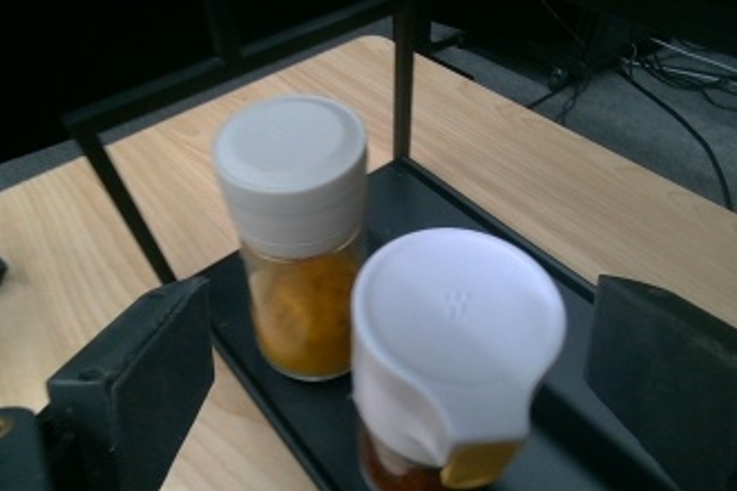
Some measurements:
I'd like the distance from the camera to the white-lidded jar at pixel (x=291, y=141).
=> Approximately 174 mm.
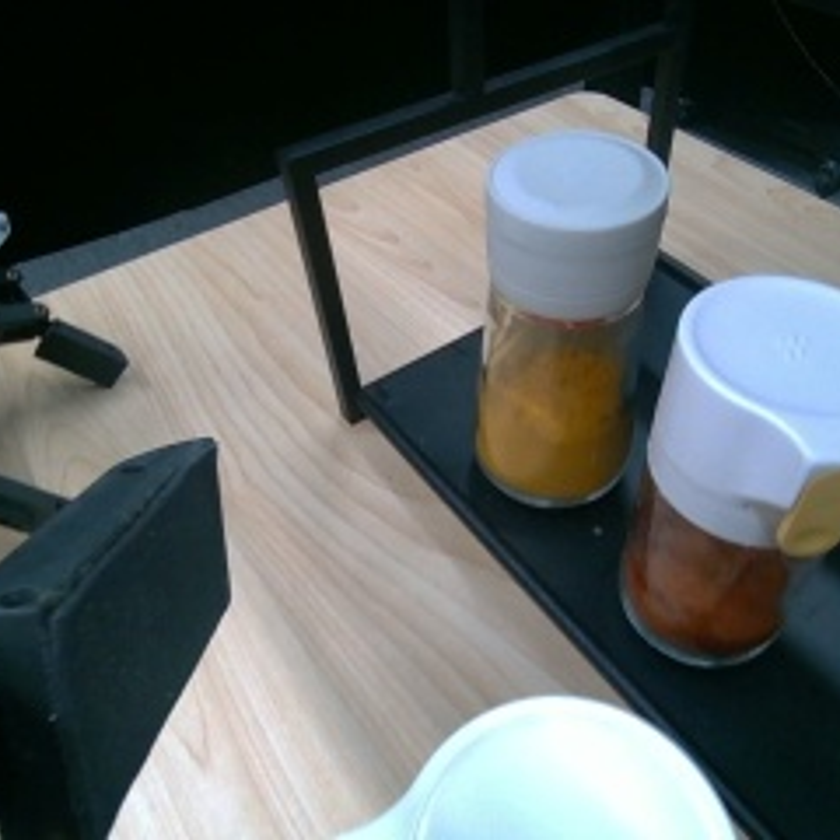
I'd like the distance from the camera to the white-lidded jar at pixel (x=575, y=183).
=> Approximately 232 mm.
